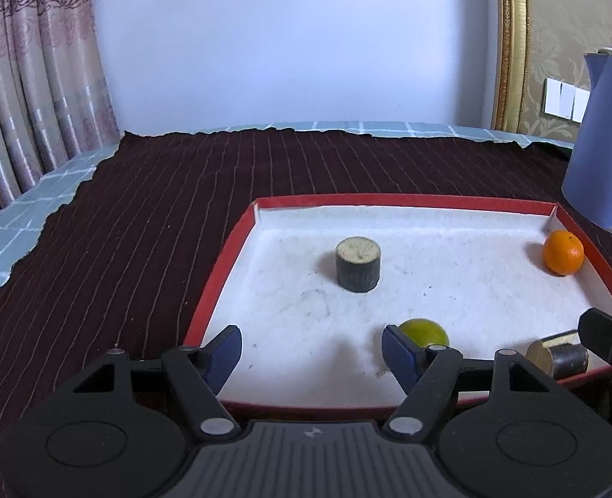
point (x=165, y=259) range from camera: 0.28 m
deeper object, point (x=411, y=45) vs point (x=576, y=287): point (x=411, y=45)
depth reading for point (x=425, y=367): 0.09 m
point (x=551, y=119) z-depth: 0.56 m
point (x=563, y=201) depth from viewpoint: 0.33 m
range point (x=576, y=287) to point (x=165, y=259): 0.38 m
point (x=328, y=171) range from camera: 0.40 m
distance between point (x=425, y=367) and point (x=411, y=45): 0.82 m
